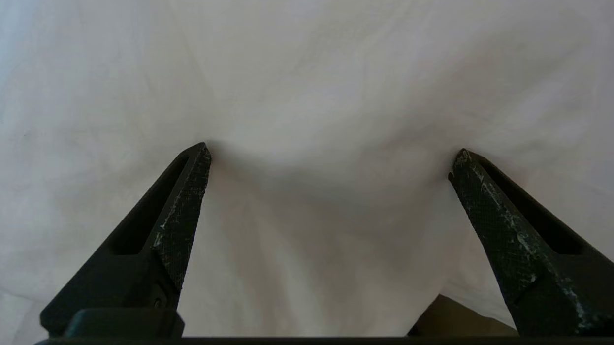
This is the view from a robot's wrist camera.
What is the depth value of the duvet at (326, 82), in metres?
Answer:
0.130 m
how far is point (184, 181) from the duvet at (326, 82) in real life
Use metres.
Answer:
0.068 m
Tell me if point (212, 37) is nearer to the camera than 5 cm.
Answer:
No
